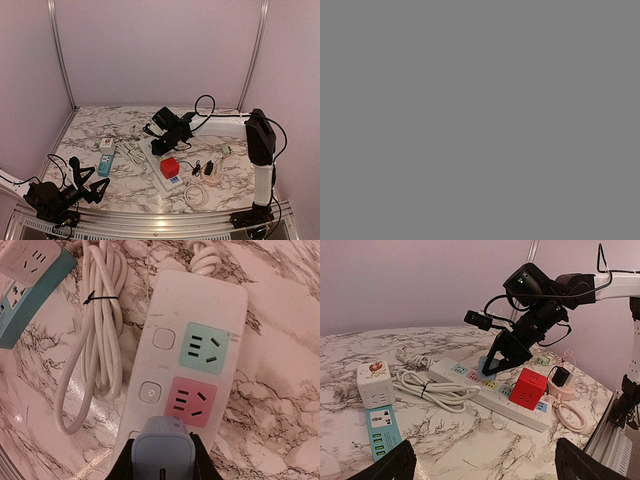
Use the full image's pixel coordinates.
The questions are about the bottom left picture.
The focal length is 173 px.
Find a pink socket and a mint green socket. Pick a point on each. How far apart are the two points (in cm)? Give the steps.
Pink socket: pixel (191, 402), depth ~ 12.4 cm
Mint green socket: pixel (205, 347), depth ~ 12.4 cm
Difference in the image plane ~ 4.2 cm
Depth difference = 12.4 - 12.4 = 0.0 cm
Total distance = sqrt(difference in the image plane**2 + depth difference**2) = sqrt(4.2**2 + 0.0**2) = 4.2 cm
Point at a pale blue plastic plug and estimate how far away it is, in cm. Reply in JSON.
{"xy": [162, 449], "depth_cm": 7.0}
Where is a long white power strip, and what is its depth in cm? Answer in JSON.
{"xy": [200, 300], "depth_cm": 12.6}
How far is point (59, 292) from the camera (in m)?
0.179
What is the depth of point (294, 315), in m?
0.142
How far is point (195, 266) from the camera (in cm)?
13.6
